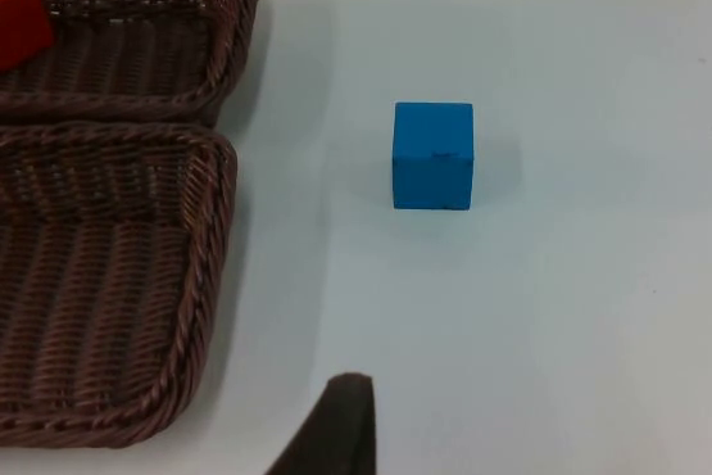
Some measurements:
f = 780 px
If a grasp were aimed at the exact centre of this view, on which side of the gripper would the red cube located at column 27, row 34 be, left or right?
left
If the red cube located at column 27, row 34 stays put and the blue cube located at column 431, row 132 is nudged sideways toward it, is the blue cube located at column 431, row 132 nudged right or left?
left
